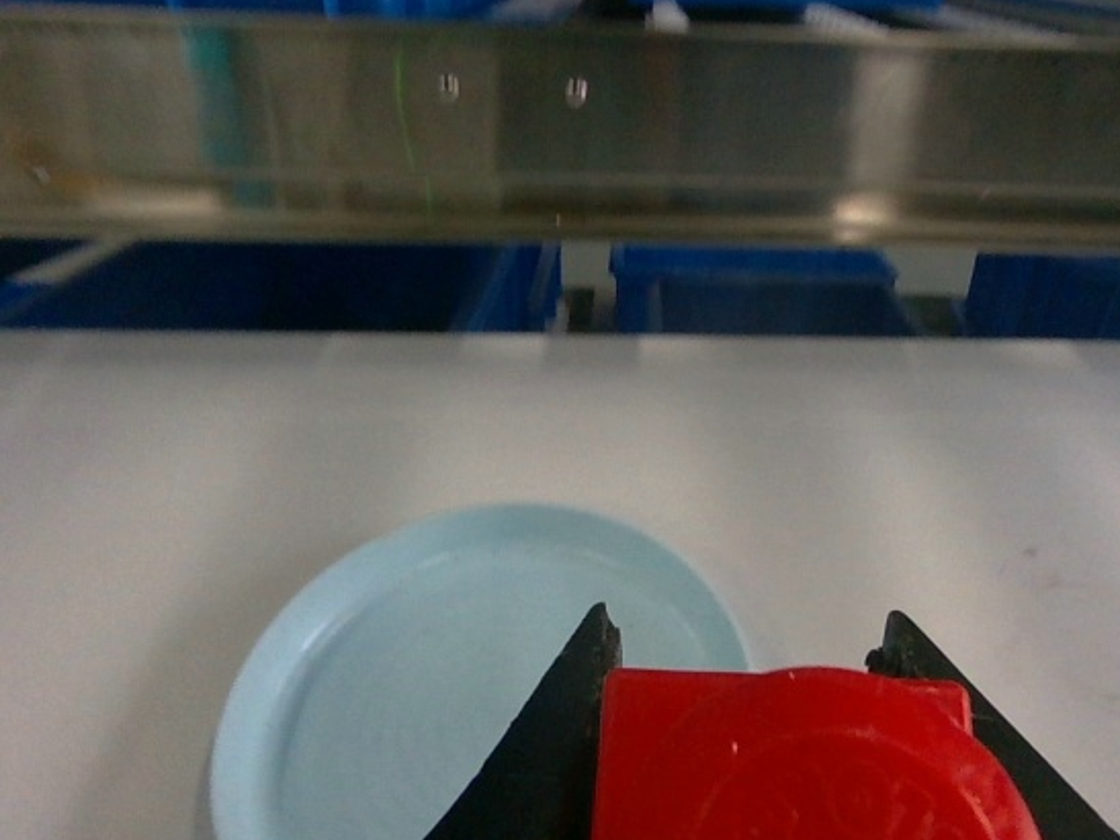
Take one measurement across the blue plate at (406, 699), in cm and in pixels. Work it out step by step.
Real size ≈ 18.2 cm
Edges: (211, 823), (656, 542)
Apparent size = √((656 − 211)² + (823 − 542)²) = 526 px
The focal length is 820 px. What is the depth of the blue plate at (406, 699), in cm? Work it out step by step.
Depth = focal length × real size ÷ apparent size = 820 × 18.2 ÷ 526 = 28.4 cm
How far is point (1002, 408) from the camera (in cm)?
46.2
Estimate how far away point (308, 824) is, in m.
0.269
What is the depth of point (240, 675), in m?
0.289
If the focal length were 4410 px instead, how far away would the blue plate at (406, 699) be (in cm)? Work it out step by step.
Depth = focal length × real size ÷ apparent size = 4410 × 18.2 ÷ 526 = 152.6 cm
